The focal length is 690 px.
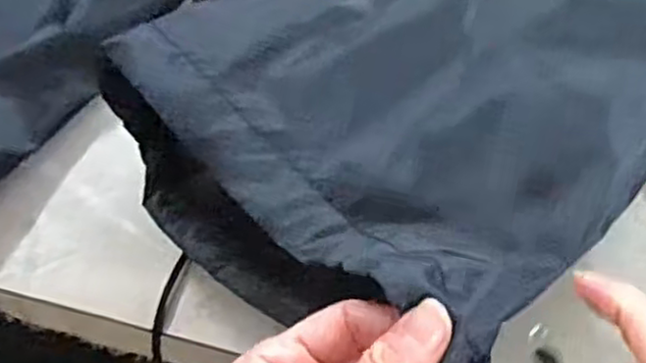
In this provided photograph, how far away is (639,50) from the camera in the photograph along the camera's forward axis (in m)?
0.278

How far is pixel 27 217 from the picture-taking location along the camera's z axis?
0.409m

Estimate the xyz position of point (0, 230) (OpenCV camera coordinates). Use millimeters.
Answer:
(-162, 24, 406)

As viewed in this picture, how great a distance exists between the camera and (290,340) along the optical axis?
24.6 cm

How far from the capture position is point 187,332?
1.204 feet

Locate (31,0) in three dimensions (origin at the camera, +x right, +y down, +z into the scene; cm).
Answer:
(-16.1, -10.5, 43.7)

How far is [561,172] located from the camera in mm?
264

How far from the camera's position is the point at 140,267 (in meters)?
0.391

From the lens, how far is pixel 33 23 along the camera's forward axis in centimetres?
43.1

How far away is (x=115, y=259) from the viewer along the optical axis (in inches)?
15.54

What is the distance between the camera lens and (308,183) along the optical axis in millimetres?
293

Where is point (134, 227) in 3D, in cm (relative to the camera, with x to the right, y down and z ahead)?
(-9.5, 2.4, 40.0)
